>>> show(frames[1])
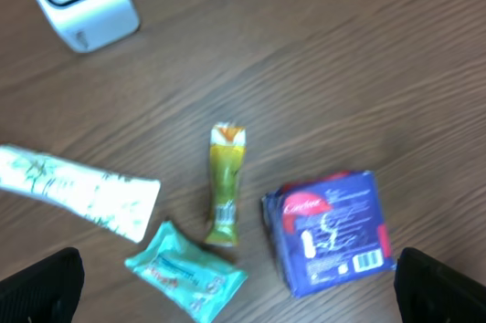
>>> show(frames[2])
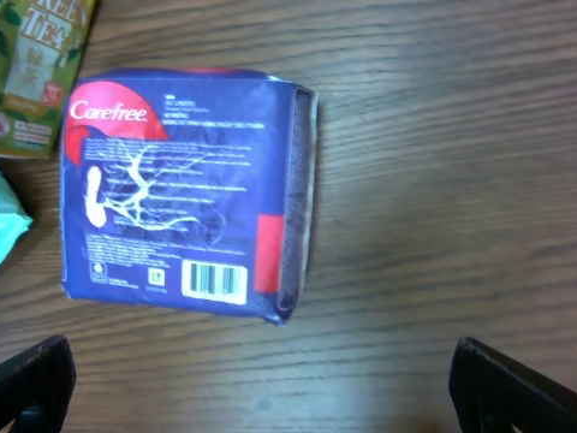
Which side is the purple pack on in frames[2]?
Left

